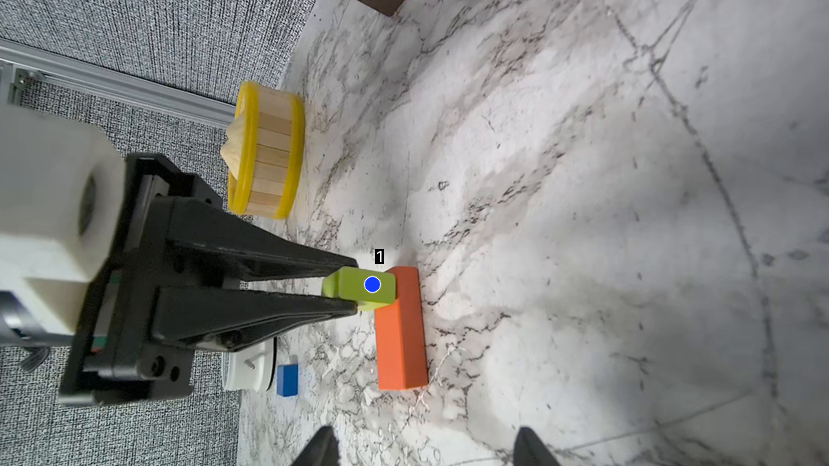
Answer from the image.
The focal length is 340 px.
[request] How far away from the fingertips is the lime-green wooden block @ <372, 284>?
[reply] 3.5 in
